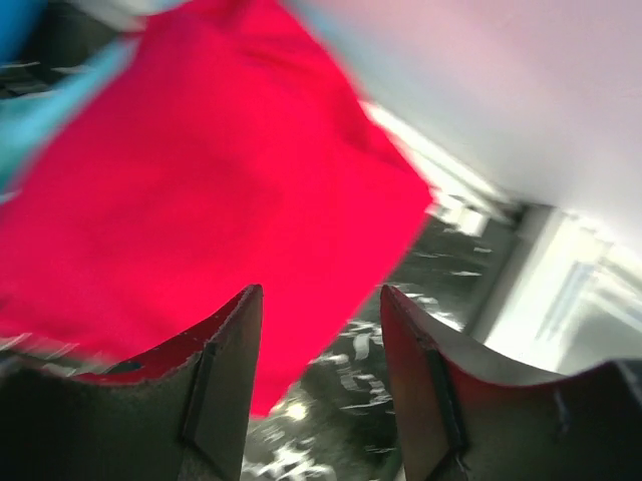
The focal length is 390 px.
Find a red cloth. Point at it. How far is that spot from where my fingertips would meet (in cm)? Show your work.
Where the fingertips would meet: pixel (320, 296), depth ≈ 14.9 cm
Red cloth: pixel (228, 165), depth ≈ 24.1 cm
Forward = object depth − fingertip depth = 24.1 − 14.9 = 9.2 cm
Right of the fingertips ≈ -5.8 cm
Down from the fingertips ≈ -6.8 cm
Straight-line distance = √(forward² + right² + down²) = √(9.2² + (-5.8)² + (-6.8)²) = 12.8 cm
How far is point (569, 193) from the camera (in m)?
0.321
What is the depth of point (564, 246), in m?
0.383
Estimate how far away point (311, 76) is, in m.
0.249
